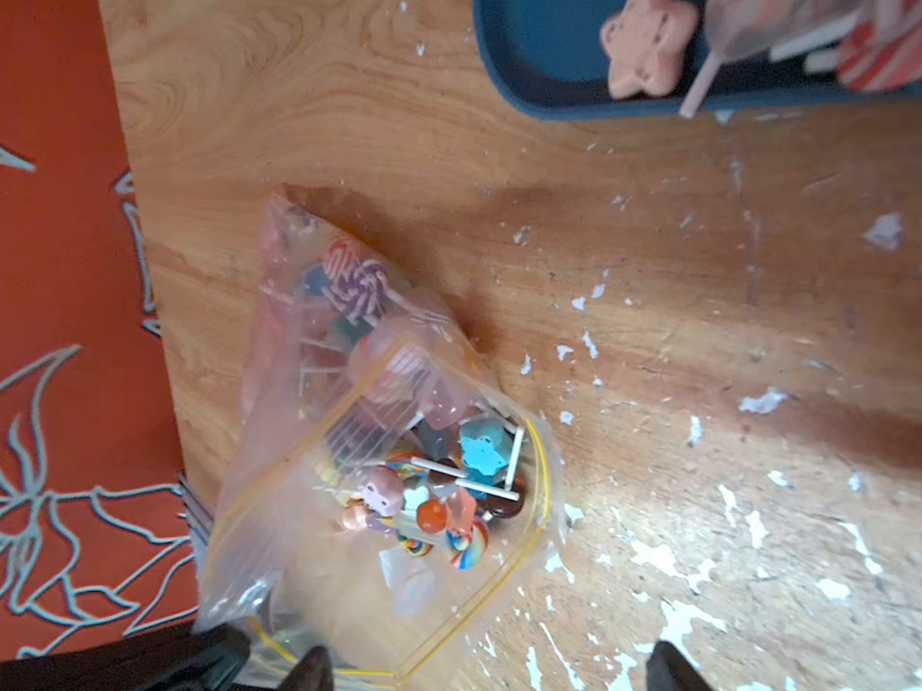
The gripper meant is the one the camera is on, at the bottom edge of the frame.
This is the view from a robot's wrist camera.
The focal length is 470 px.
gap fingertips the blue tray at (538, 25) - 167 millimetres
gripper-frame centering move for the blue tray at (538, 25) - 12 millimetres to the right, 119 millimetres up
